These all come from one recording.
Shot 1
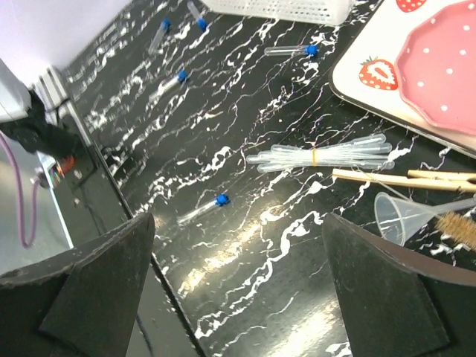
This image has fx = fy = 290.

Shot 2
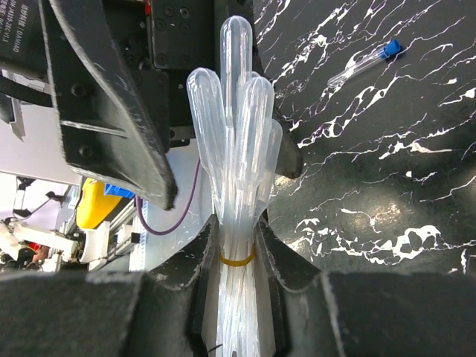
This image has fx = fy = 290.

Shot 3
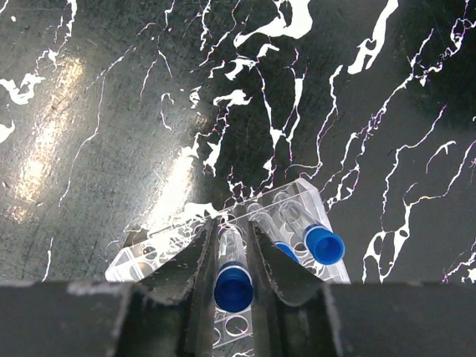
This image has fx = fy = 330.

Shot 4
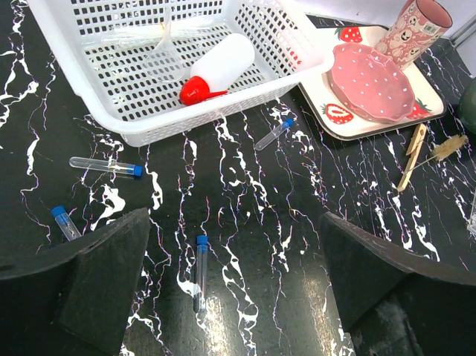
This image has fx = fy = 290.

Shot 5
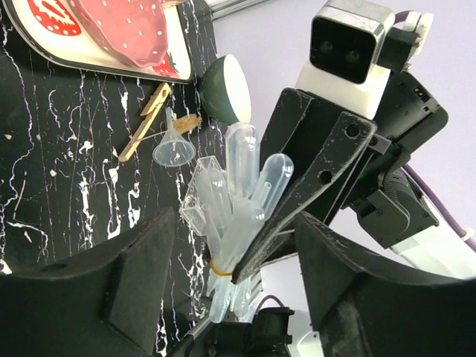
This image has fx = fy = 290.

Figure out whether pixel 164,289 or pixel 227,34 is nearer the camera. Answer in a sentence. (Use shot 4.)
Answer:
From the camera's viewpoint, the closer of pixel 227,34 and pixel 164,289 is pixel 164,289.
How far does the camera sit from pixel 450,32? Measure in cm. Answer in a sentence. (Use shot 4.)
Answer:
Pixel 450,32 is at a depth of 81.7 cm.
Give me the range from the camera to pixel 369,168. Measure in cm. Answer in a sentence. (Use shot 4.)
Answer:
Measured from the camera, pixel 369,168 is 49.9 cm away.
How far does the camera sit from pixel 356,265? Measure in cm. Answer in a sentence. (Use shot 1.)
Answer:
The z-distance from the camera to pixel 356,265 is 10.6 cm.
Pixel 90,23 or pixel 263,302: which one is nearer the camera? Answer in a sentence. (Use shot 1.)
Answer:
Looking at pixel 90,23 and pixel 263,302, the camera sits closer to pixel 263,302.
